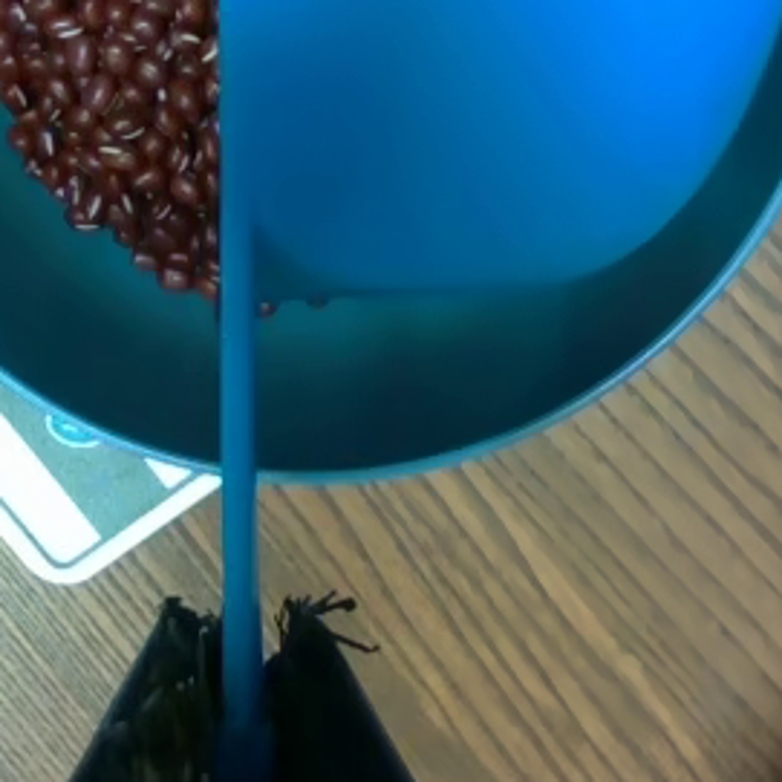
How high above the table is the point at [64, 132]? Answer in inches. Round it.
about 2 inches
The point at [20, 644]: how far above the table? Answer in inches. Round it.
about 0 inches
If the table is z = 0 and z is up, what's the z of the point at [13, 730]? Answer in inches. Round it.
about 0 inches
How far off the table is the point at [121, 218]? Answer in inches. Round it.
about 2 inches
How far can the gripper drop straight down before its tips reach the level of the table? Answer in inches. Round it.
about 6 inches
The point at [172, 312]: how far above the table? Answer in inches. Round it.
about 2 inches
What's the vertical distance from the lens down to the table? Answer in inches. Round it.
about 10 inches
